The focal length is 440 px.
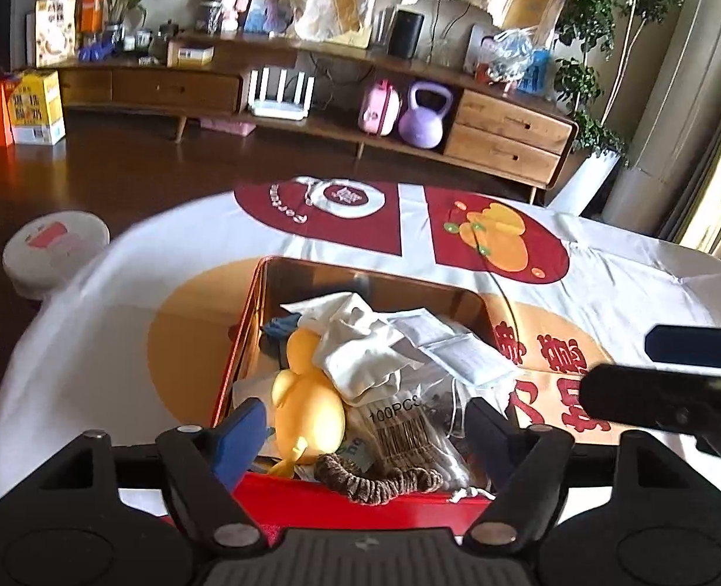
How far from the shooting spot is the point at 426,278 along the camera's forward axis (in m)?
0.462

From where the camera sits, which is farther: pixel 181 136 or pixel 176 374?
pixel 181 136

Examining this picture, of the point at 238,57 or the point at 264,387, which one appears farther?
the point at 238,57

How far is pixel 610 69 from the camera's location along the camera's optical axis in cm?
152.0

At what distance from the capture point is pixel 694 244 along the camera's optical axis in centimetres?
152.7

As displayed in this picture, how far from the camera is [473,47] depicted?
5.471 feet

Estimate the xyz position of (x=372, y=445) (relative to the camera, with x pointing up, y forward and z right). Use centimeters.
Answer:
(-9.1, 25.0, 0.7)

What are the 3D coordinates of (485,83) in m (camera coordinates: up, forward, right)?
(0.871, 1.624, 0.516)

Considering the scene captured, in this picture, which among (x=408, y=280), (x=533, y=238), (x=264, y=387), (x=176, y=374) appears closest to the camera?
(x=264, y=387)

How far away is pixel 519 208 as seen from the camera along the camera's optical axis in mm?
664

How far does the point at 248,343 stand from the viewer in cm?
30.4

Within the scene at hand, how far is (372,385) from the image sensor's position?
0.258m

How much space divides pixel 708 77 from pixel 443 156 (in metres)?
1.283

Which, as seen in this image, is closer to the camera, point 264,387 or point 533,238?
point 264,387

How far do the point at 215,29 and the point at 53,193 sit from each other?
3.001ft

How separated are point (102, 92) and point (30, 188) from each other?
20.74 inches

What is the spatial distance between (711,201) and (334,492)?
1.992 m

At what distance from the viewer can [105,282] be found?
0.353 meters

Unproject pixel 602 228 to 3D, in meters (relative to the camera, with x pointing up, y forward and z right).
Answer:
(0.117, 0.694, 0.432)

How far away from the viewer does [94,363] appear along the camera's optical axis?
28.8cm

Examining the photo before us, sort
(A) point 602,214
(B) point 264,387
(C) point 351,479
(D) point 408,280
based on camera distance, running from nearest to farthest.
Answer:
(C) point 351,479
(B) point 264,387
(D) point 408,280
(A) point 602,214

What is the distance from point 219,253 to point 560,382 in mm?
350

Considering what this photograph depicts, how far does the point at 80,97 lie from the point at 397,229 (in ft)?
5.804
